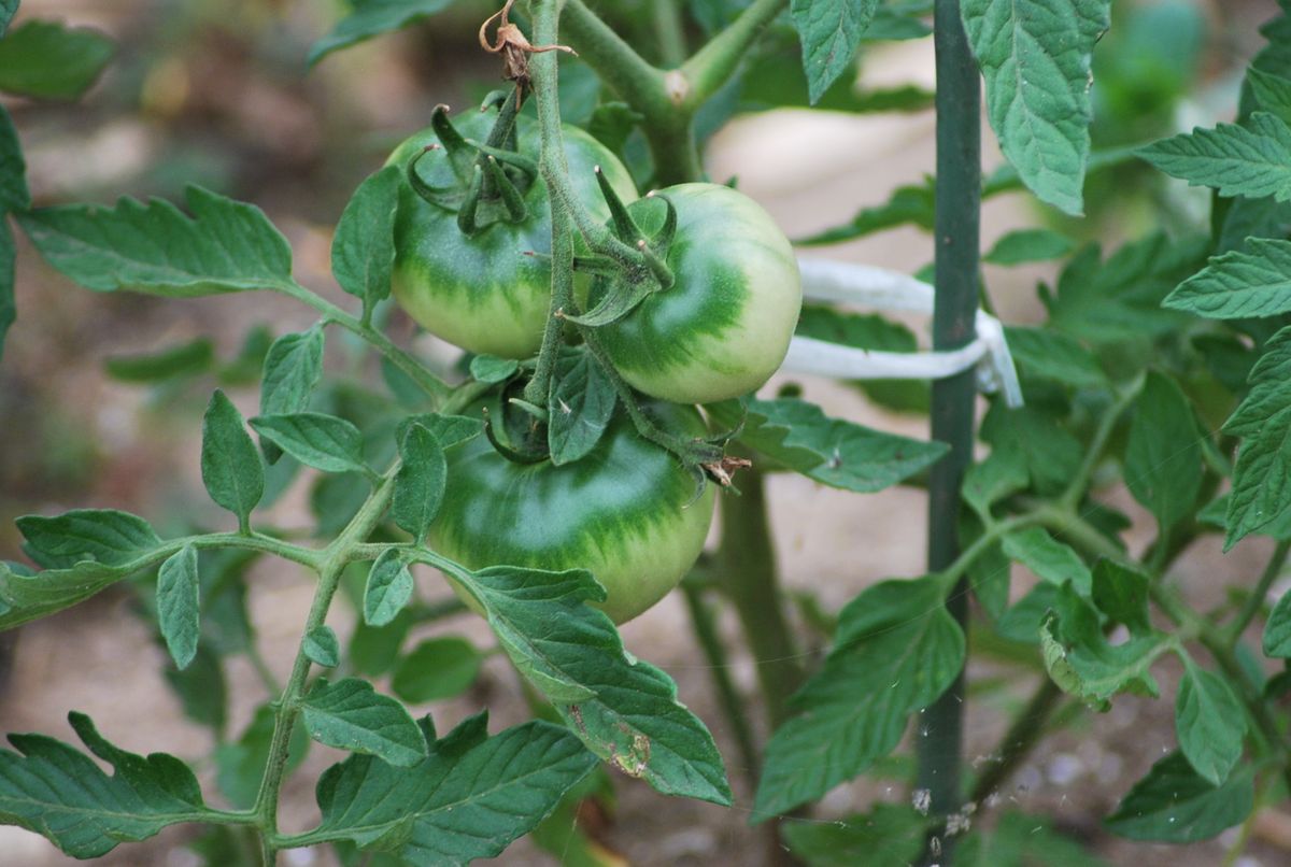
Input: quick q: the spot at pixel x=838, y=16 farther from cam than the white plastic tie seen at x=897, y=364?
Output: no
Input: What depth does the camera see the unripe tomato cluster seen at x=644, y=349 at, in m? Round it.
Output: I'd estimate 0.43 metres.
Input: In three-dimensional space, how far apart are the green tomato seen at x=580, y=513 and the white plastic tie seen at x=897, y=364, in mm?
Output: 137 millimetres or so.
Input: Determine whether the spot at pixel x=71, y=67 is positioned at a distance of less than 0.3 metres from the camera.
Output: no
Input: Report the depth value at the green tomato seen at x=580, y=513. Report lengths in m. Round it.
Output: The depth is 0.45 metres.
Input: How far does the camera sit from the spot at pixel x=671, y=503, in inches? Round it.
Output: The camera is 18 inches from the spot at pixel x=671, y=503.
